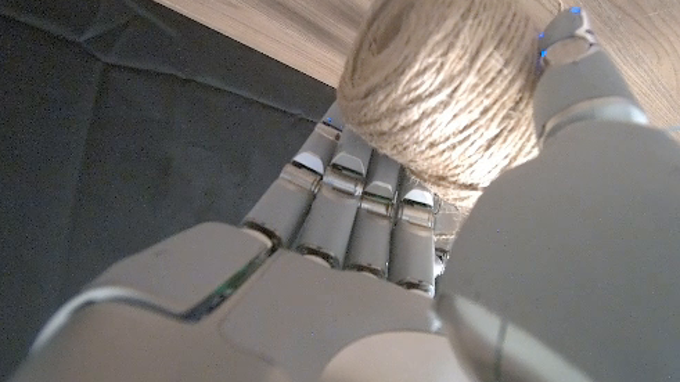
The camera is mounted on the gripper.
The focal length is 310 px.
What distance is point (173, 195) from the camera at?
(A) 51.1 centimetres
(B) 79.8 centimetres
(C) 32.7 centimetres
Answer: A
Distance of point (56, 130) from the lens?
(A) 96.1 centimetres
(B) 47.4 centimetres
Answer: B
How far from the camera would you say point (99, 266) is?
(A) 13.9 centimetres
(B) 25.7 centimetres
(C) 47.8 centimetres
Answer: C
